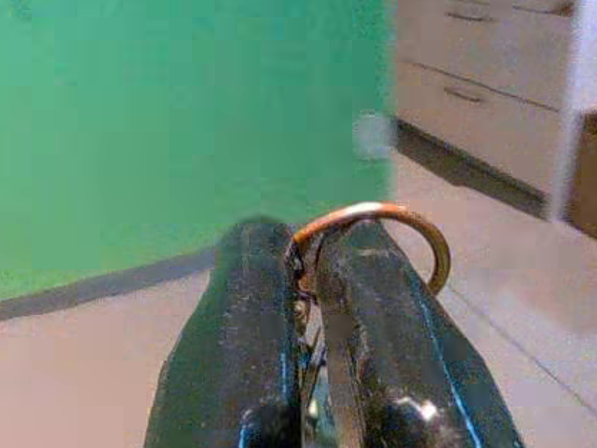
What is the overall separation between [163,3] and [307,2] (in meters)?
0.123

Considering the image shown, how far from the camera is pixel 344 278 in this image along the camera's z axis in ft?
0.251

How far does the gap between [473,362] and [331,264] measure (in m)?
0.023

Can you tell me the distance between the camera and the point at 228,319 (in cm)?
6.7

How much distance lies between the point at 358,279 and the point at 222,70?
436 mm

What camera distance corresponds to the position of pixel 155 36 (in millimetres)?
448

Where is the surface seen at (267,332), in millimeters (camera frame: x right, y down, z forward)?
(-4, 12, 66)

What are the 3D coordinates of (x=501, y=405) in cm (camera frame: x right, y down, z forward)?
(2.2, 2.0, 6.6)

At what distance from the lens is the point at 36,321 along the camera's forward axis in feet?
1.715

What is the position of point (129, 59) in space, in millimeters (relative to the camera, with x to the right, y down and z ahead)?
(-135, -132, 448)

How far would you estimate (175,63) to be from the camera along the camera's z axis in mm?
464

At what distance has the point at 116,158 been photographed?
1.577 ft

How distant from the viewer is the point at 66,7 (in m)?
0.414

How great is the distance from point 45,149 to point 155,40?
0.414 feet

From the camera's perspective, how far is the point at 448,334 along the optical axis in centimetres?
6.8

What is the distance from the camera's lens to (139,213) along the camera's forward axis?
51.1 centimetres
